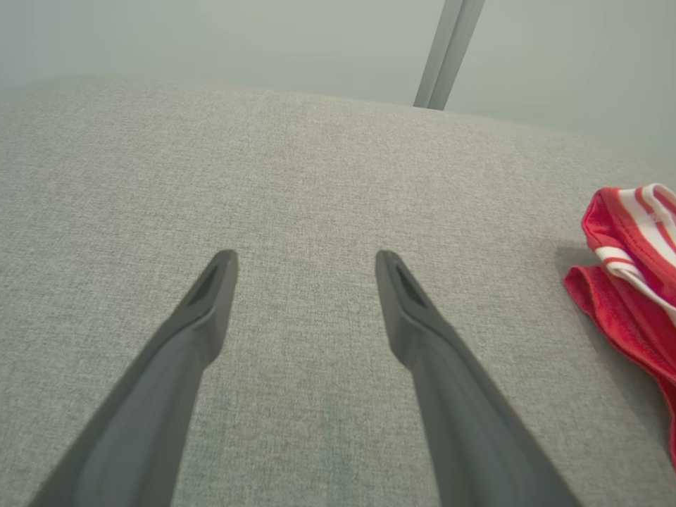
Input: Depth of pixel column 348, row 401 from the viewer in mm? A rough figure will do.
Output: about 152 mm
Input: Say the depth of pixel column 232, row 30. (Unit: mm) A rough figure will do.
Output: about 584 mm
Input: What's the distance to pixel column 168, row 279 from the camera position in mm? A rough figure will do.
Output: about 171 mm
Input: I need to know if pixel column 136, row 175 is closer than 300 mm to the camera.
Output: yes
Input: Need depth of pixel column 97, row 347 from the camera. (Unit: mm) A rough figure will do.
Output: about 143 mm
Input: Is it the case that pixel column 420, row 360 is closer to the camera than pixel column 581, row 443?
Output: yes
